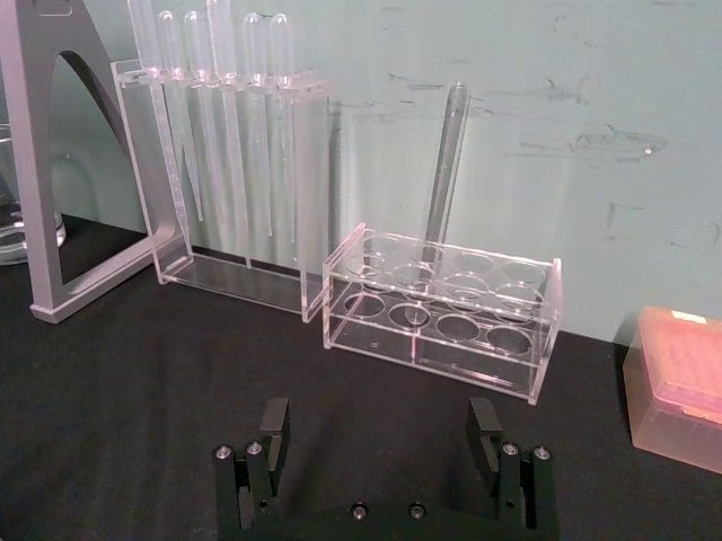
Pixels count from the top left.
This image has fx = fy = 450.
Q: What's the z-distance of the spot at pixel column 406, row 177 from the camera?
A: 0.355 m from the camera.
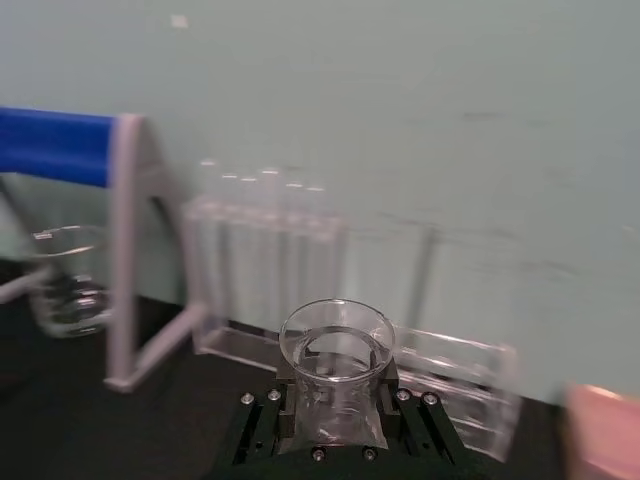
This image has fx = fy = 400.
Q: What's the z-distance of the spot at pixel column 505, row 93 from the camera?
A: 0.328 m from the camera.
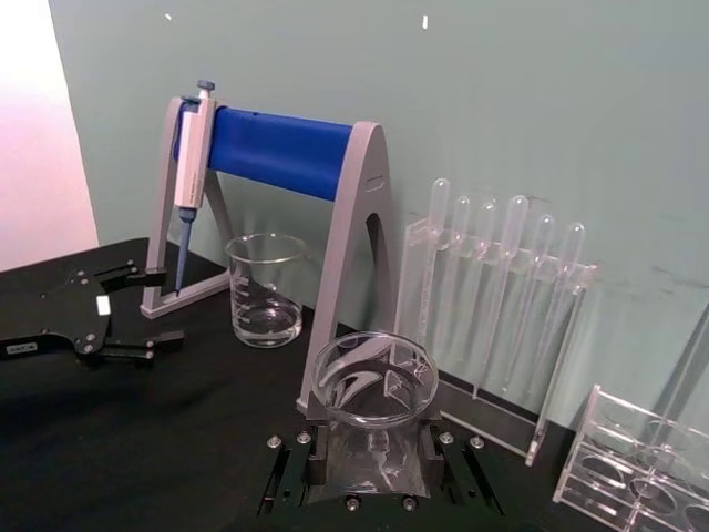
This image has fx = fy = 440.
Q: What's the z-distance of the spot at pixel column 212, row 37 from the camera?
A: 0.577 m from the camera.
